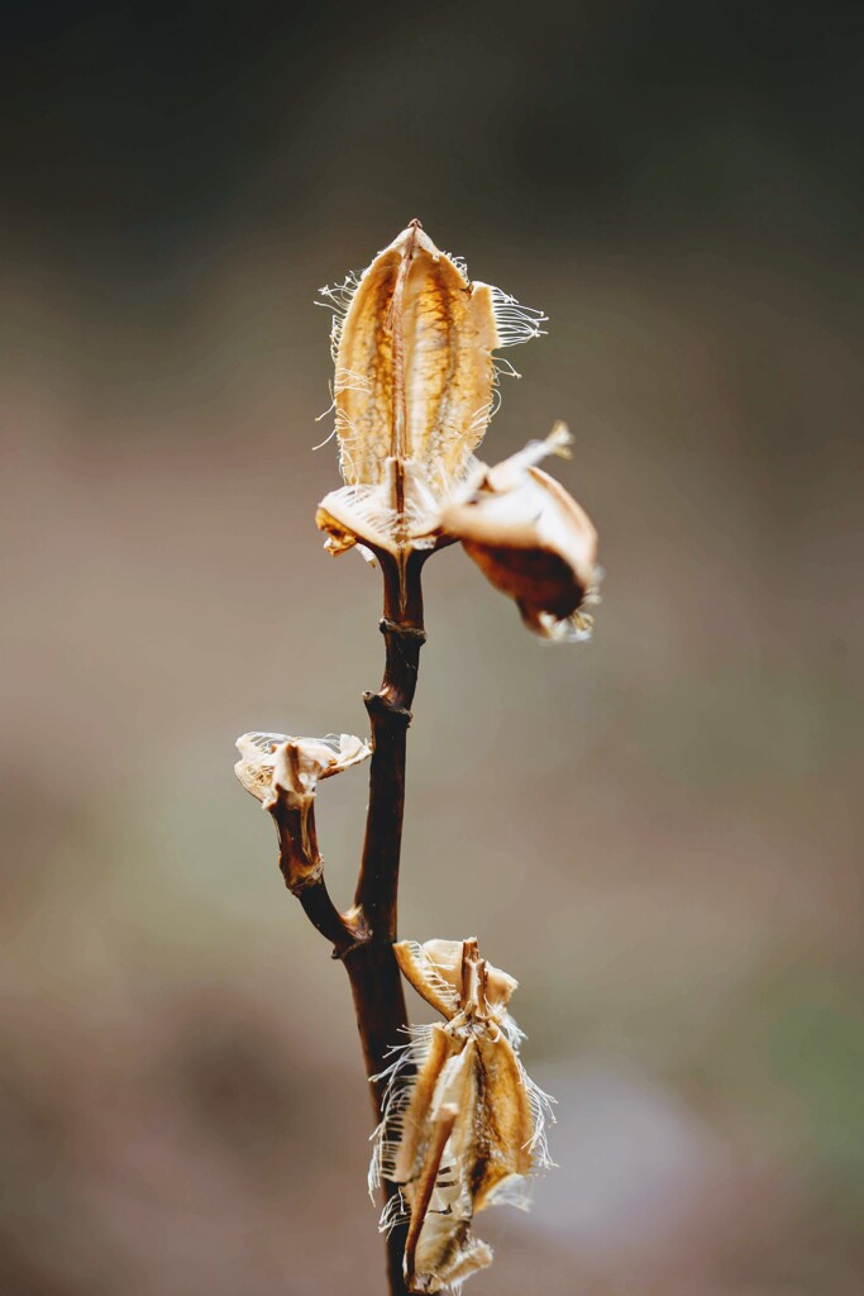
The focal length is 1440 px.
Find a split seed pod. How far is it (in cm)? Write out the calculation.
Position in the image: (440, 430)
Edge pixels: (371, 267), (542, 637)
Apparent span = sqrt((542 - 371)^2 + (637 - 267)^2) = 408 px
Real span ≈ 4.3 cm
Depth = focal length * real span / apparent span = 1440 * 4.3 / 408 = 15.2 cm
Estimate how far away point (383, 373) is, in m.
0.154
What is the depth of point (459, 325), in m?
0.156
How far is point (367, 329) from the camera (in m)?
0.154
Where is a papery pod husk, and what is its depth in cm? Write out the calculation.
Position in the image: (415, 365)
Edge pixels: (378, 481), (418, 222)
Apparent span = sqrt((418 - 378)^2 + (481 - 222)^2) = 262 px
Real span ≈ 2.8 cm
Depth = focal length * real span / apparent span = 1440 * 2.8 / 262 = 15.4 cm
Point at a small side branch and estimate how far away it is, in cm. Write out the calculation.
Position in the image: (309, 871)
Edge pixels: (278, 795), (339, 954)
Apparent span = sqrt((339 - 278)^2 + (954 - 795)^2) = 170 px
Real span ≈ 1.8 cm
Depth = focal length * real span / apparent span = 1440 * 1.8 / 170 = 15.2 cm
